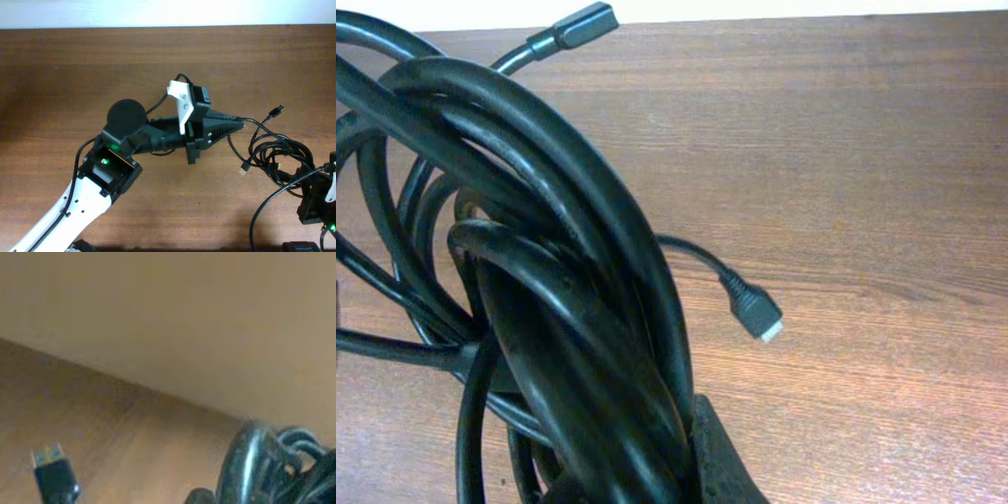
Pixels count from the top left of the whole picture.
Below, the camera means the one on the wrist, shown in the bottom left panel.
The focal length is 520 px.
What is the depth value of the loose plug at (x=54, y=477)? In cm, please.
Approx. 22.4 centimeters.
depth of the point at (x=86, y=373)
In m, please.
Approx. 0.923 meters.
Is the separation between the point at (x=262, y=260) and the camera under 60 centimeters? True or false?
False.
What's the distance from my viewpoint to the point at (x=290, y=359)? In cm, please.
Approx. 84.7 centimeters.
